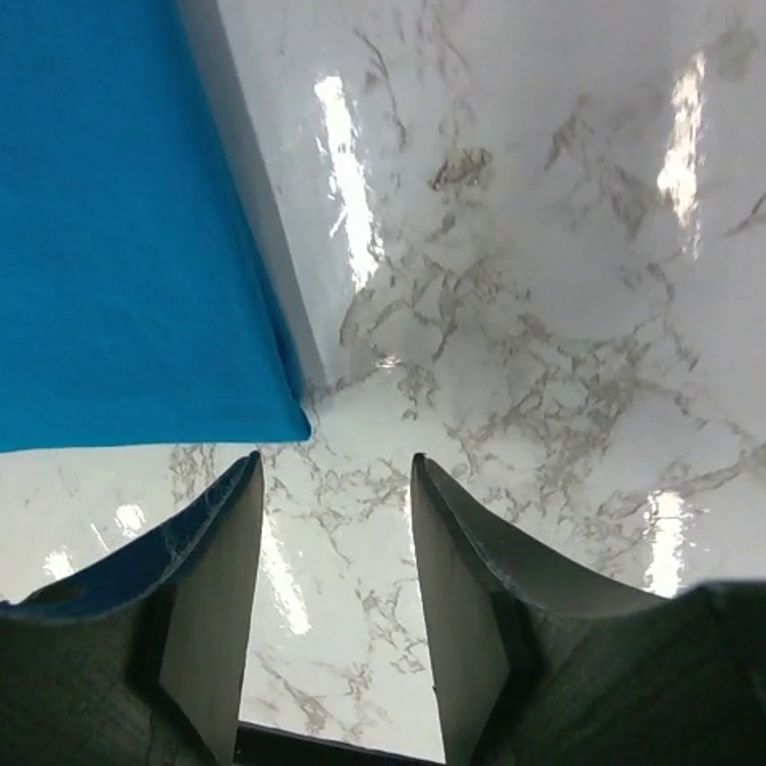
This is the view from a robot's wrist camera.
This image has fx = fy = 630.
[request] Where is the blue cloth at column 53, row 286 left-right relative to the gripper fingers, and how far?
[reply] 78 mm left
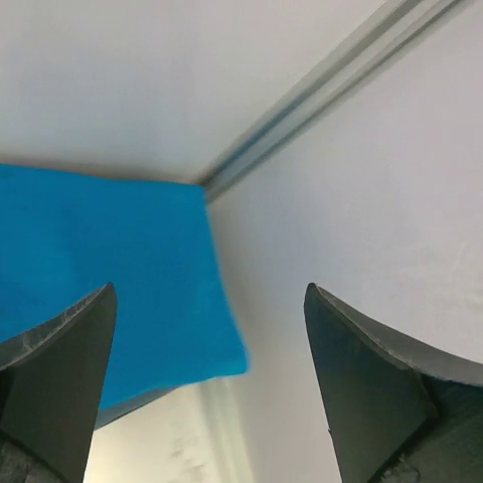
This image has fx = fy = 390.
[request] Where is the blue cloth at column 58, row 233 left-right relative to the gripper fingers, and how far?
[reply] 140 mm left
